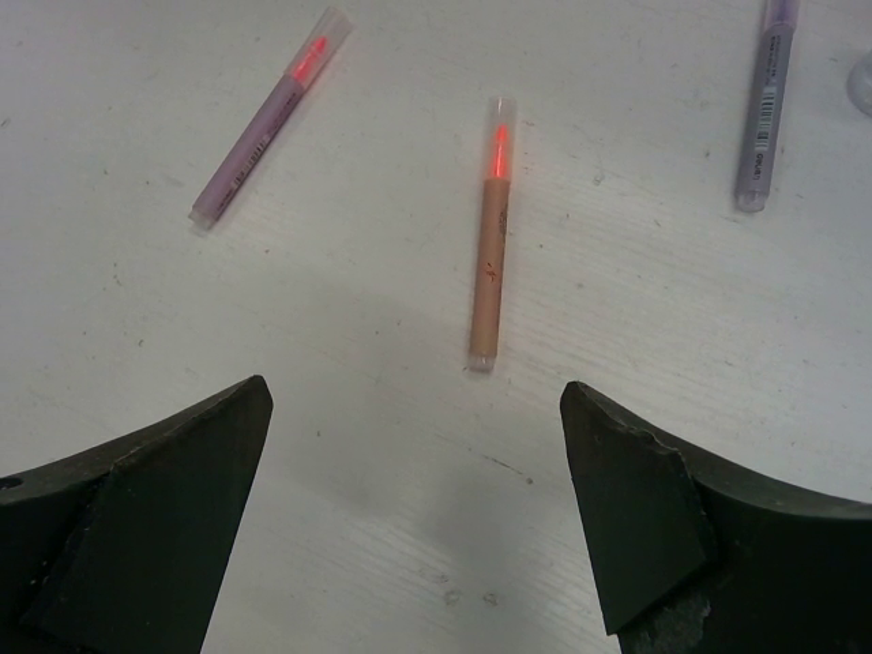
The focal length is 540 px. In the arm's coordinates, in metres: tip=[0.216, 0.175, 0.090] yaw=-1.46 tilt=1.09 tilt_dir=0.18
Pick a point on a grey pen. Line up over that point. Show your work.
Grey pen: at (763, 111)
Going straight down, the gripper lands at: (445, 411)
Gap right in the image ≈ 0.133 m
Gap up in the image ≈ 0.122 m
Image right, in the arm's axes = (cos(yaw), sin(yaw)) = (cos(-1.46), sin(-1.46)) = (0.111, -0.994)
Image up, in the arm's axes = (-sin(yaw), cos(yaw)) = (0.994, 0.111)
Move = gap right * image right + gap up * image up = 0.133 * (0.111, -0.994) + 0.122 * (0.994, 0.111) = (0.136, -0.119) m
New position = tip + move = (0.216, 0.175) + (0.136, -0.119) = (0.352, 0.056) m
Length of the move = sqrt(0.136^2 + (-0.119)^2) = 0.181 m
Lined up to begin with (within 0.02 m)? 0.181 >= 0.02, so no
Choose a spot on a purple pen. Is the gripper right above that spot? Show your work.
Purple pen: at (266, 115)
Going straight down, the gripper lands at: (445, 411)
Gap right in the image ≈ -0.083 m
Gap up in the image ≈ 0.135 m
Image right, in the arm's axes = (cos(yaw), sin(yaw)) = (cos(-1.46), sin(-1.46)) = (0.111, -0.994)
Image up, in the arm's axes = (-sin(yaw), cos(yaw)) = (0.994, 0.111)
Move = gap right * image right + gap up * image up = -0.083 * (0.111, -0.994) + 0.135 * (0.994, 0.111) = (0.125, 0.097) m
New position = tip + move = (0.216, 0.175) + (0.125, 0.097) = (0.341, 0.272) m
Length of the move = sqrt(0.125^2 + 0.097^2) = 0.158 m
Lined up (within 0.02 m)? 0.158 >= 0.02, so no
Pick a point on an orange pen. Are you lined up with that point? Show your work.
Orange pen: at (492, 247)
Going straight down, the gripper lands at: (445, 411)
Gap right in the image ≈ 0.021 m
Gap up in the image ≈ 0.067 m
Image right, in the arm's axes = (cos(yaw), sin(yaw)) = (cos(-1.46), sin(-1.46)) = (0.111, -0.994)
Image up, in the arm's axes = (-sin(yaw), cos(yaw)) = (0.994, 0.111)
Move = gap right * image right + gap up * image up = 0.021 * (0.111, -0.994) + 0.067 * (0.994, 0.111) = (0.069, -0.013) m
New position = tip + move = (0.216, 0.175) + (0.069, -0.013) = (0.285, 0.162) m
Length of the move = sqrt(0.069^2 + (-0.013)^2) = 0.070 m
Lined up (within 0.02 m)? 0.070 >= 0.02, so no
